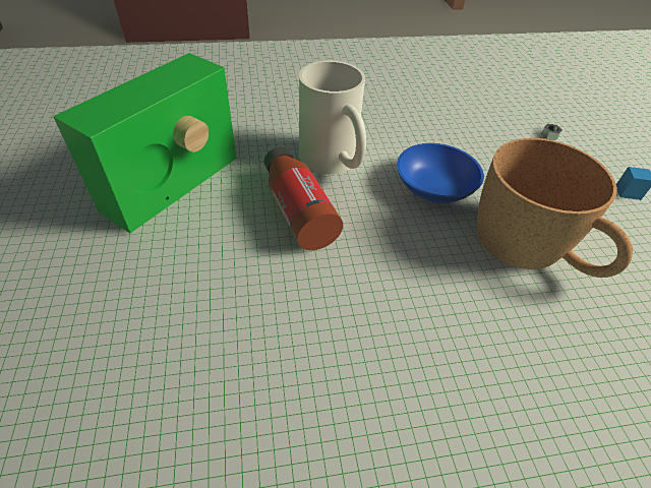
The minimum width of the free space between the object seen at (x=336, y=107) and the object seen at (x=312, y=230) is 1.8 centimetres.
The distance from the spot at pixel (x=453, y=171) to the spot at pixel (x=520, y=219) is 13.9 centimetres.
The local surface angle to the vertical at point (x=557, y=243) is 5°.
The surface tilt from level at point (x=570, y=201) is 83°.
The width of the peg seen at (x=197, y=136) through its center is 2.9 centimetres.
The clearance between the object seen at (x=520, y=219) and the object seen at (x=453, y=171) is 0.9 centimetres.
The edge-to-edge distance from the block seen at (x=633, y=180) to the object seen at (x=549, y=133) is 9.2 centimetres.
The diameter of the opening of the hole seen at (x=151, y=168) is 4.7 centimetres.
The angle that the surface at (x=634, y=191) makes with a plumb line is 0°.
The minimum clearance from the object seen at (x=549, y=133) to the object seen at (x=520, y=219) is 14.4 centimetres.
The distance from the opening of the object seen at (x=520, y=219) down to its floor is 7.2 centimetres.
